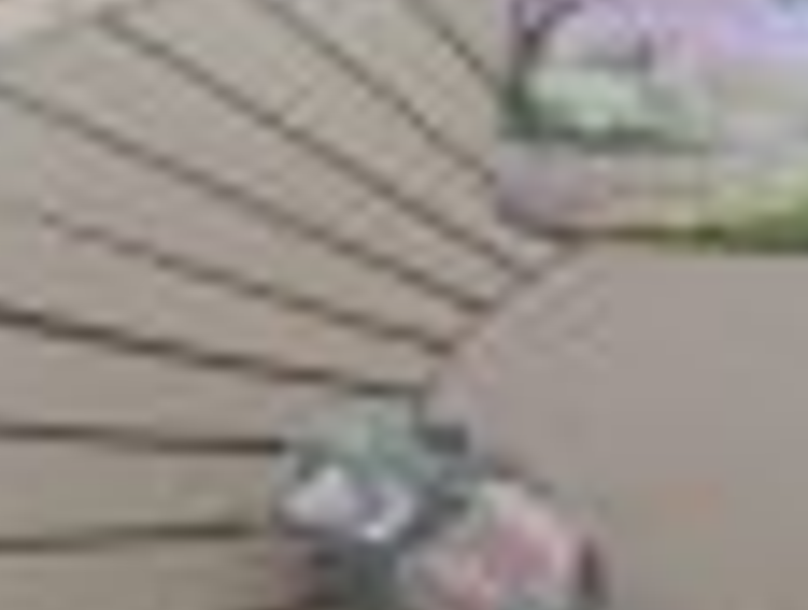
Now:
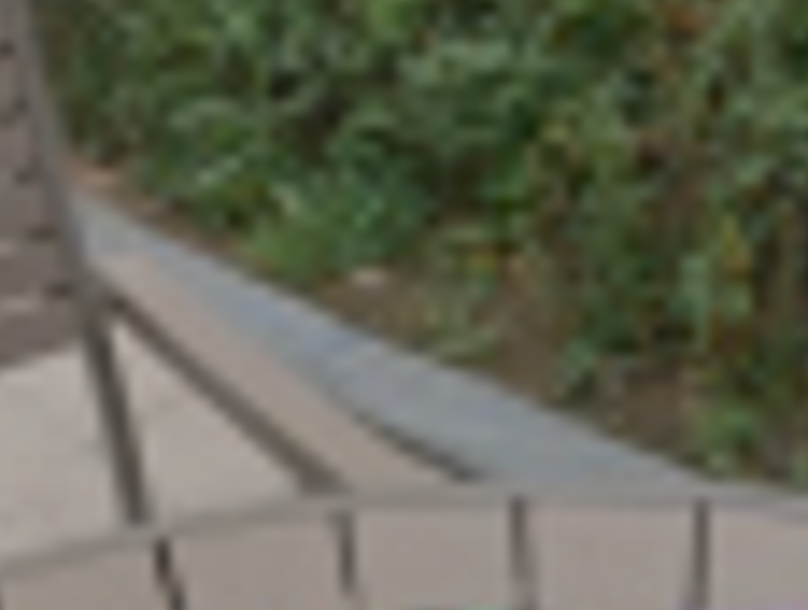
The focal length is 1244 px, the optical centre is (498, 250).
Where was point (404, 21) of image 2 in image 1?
out of view
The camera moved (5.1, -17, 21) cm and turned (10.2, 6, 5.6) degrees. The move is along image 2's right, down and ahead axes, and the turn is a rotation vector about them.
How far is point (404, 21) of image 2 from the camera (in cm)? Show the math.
Match in image 1: out of view, so can't triangulate
Depth: about 229.0 cm
